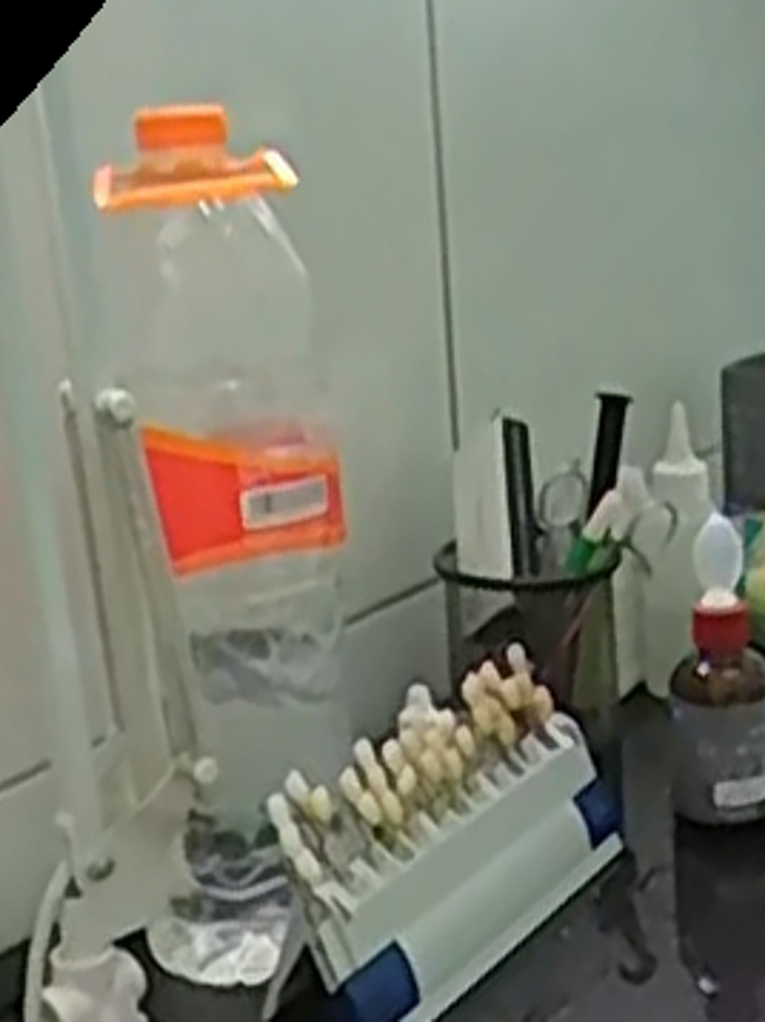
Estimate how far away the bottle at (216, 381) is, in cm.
65.7
